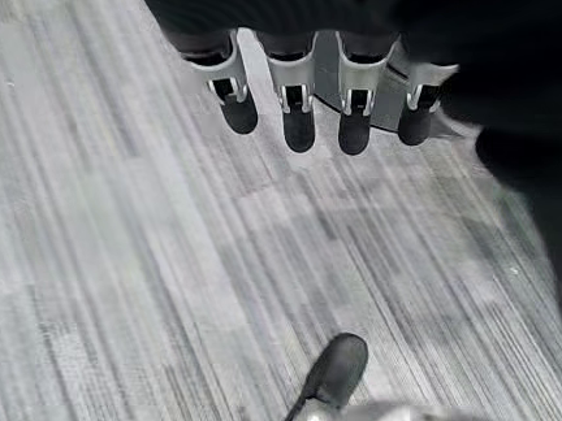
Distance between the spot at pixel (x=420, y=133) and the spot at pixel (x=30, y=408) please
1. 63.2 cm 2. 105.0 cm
1
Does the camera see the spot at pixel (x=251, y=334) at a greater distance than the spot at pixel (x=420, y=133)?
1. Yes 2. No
1
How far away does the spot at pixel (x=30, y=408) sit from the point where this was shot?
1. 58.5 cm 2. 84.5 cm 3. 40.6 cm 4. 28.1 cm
1
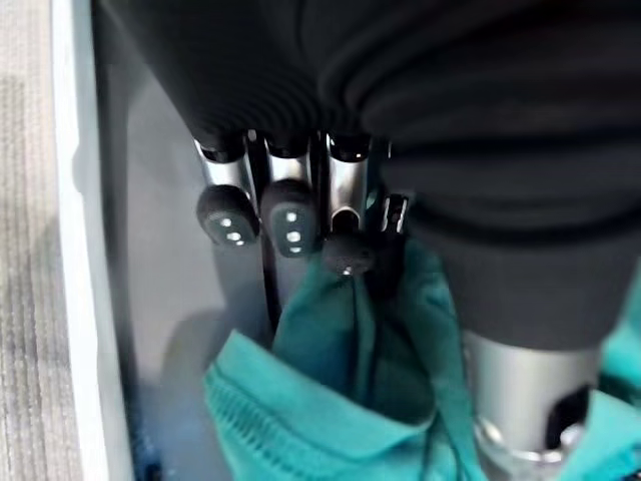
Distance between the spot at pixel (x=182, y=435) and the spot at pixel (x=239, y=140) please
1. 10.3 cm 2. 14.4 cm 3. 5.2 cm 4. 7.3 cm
1
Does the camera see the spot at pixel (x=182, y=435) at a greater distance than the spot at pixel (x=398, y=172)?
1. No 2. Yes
2
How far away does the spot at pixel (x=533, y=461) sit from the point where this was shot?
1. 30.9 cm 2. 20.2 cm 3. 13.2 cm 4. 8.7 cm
4
